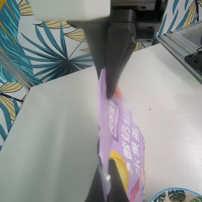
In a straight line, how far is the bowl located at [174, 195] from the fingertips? My estimate: 17.2 cm.
